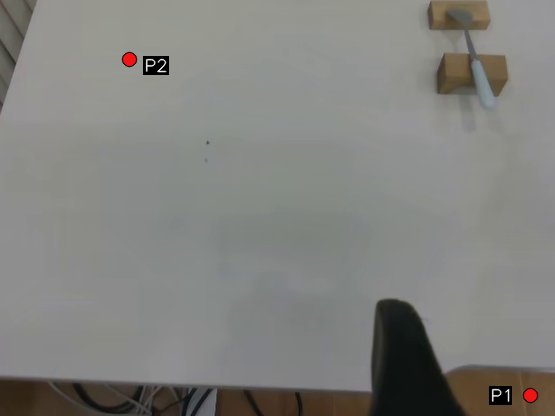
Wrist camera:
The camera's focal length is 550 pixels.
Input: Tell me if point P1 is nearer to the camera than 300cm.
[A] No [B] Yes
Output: B
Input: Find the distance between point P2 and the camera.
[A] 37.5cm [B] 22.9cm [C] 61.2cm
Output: C
